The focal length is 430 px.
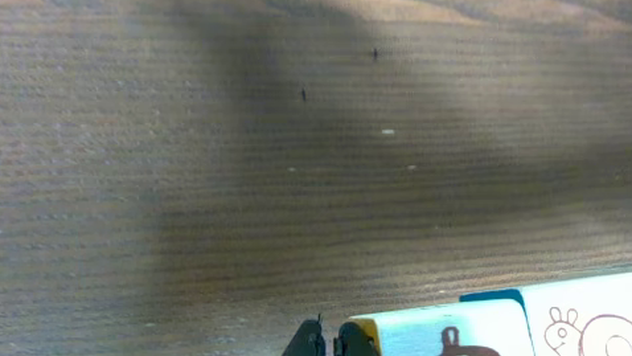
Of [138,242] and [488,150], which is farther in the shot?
[488,150]

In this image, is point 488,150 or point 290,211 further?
point 488,150

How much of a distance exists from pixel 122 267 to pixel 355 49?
0.127 m

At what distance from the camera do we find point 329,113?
0.587 ft

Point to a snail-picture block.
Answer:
(599,350)

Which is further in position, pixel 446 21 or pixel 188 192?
pixel 446 21

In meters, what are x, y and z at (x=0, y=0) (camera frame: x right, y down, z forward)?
(-0.116, -0.065, 0.163)

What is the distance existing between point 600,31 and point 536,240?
123mm

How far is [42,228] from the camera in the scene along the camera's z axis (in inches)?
5.82

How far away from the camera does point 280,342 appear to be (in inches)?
6.07

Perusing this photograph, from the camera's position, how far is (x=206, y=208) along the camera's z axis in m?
0.160

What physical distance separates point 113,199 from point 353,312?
9.7cm

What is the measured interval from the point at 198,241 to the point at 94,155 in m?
0.048

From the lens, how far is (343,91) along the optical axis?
0.599 feet

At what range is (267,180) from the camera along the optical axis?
0.167 m

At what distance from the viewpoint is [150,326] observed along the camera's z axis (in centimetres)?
14.7

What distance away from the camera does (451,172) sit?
0.604 feet

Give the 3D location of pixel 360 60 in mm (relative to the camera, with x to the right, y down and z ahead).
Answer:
(19, -51, 188)
